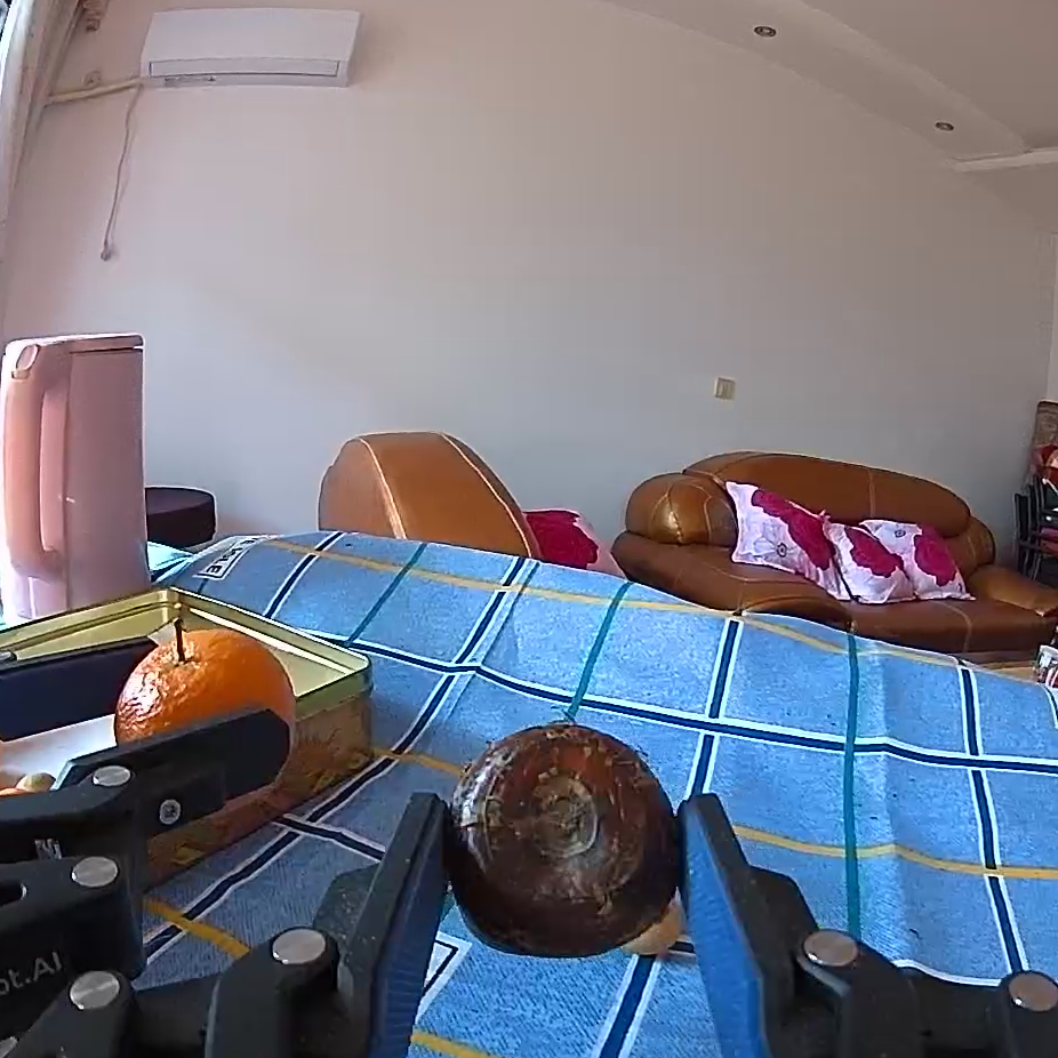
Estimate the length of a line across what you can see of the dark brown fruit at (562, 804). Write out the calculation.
Physical size ≈ 4.0 cm
Edges: (562, 721), (562, 958)
Size in pixels = 958 - 721 = 237 px
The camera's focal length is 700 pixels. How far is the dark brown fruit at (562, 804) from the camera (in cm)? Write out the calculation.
Distance = focal length * physical size / size in pixels = 700 * 4.0 / 237 = 11.8 cm
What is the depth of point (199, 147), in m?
1.823
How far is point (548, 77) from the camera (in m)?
2.126
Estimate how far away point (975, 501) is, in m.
3.491
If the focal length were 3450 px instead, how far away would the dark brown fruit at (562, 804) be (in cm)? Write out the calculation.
Distance = focal length * physical size / size in pixels = 3450 * 4.0 / 237 = 58.2 cm
